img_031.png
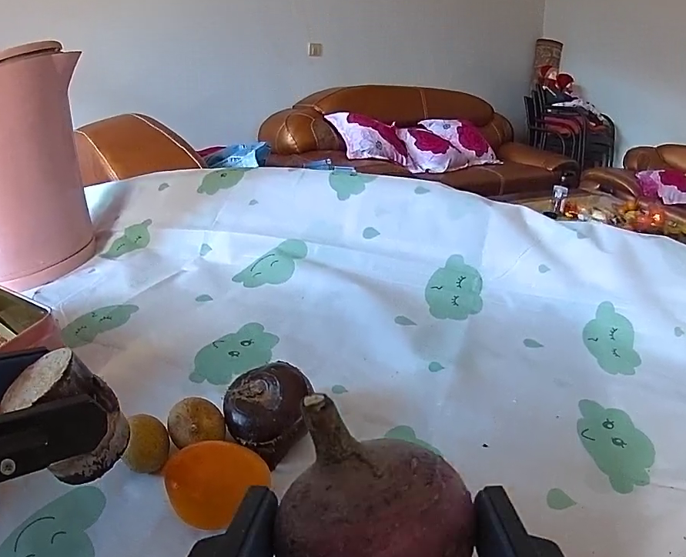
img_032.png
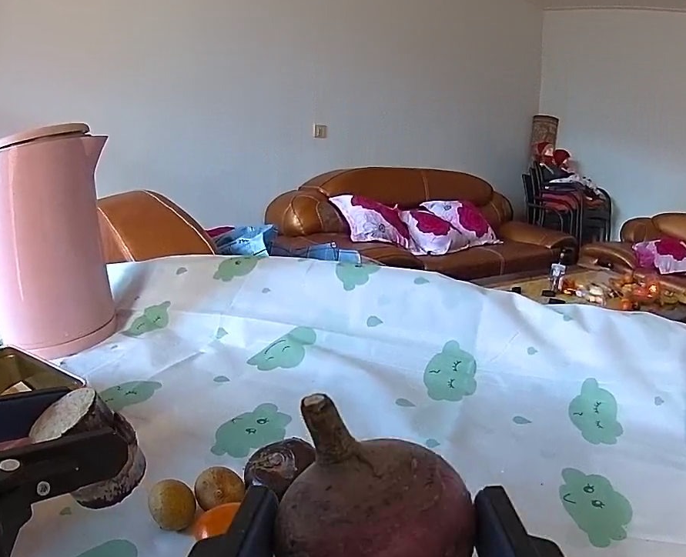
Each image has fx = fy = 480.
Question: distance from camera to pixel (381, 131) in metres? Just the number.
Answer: 3.3

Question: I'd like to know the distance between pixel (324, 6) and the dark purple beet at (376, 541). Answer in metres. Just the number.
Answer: 3.3

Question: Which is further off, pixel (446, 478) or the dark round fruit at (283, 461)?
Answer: dark round fruit at (283, 461)

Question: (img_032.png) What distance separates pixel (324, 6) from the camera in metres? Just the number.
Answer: 2.8

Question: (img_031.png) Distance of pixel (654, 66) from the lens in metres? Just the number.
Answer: 3.1

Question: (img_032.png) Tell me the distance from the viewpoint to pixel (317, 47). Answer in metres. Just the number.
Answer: 2.8

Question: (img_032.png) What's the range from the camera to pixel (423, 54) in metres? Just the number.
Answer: 3.3

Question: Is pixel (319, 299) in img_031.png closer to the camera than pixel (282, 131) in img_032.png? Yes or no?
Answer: Yes.

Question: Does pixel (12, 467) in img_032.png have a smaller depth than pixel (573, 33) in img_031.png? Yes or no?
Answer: Yes.

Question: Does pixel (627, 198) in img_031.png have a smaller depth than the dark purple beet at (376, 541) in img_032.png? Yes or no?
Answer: No.

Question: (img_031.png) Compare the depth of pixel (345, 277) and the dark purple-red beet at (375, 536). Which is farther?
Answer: pixel (345, 277)

